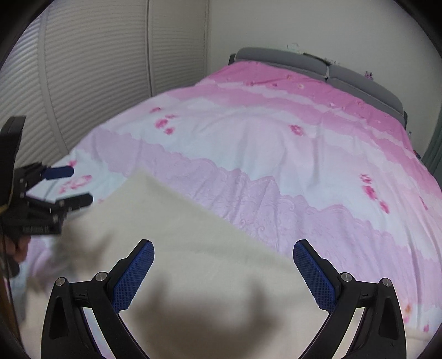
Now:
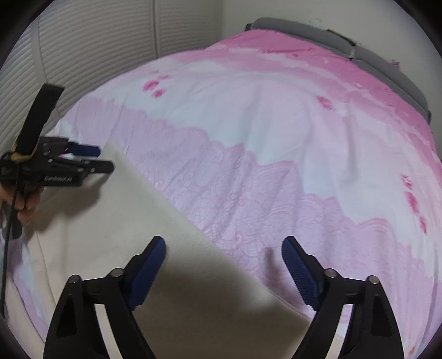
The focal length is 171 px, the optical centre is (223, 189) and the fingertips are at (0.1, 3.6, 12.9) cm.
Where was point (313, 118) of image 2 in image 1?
[286, 145]
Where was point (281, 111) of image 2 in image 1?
[263, 143]
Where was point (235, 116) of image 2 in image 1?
[232, 149]
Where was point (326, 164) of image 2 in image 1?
[296, 175]
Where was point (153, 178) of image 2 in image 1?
[182, 193]
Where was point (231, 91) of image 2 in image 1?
[226, 129]
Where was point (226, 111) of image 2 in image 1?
[225, 146]
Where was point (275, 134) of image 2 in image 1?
[260, 159]
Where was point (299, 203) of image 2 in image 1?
[278, 201]
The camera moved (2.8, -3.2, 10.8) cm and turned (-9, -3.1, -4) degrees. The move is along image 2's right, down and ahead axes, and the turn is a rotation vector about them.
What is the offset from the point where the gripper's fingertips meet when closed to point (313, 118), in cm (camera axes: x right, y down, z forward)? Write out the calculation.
Match in image 1: (286, 145)
Lens distortion: too large to triangulate
Estimated depth ≈ 24.3 cm
Right of the camera ≈ 15.2 cm
Down from the camera ≈ -12.1 cm
Offset = (right, down, depth) - fingertips = (15.2, -12.1, 24.3) - (0.1, 3.6, 12.9) = (15.1, -15.7, 11.4) cm
Between the fingers? no
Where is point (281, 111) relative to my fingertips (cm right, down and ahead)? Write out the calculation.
Match in image 1: (263, 143)
Lens distortion: too large to triangulate
Estimated depth ≈ 24.2 cm
Right of the camera ≈ 9.2 cm
Down from the camera ≈ -12.5 cm
Offset = (right, down, depth) - fingertips = (9.2, -12.5, 24.2) - (0.1, 3.6, 12.9) = (9.1, -16.1, 11.3) cm
Between the fingers? no
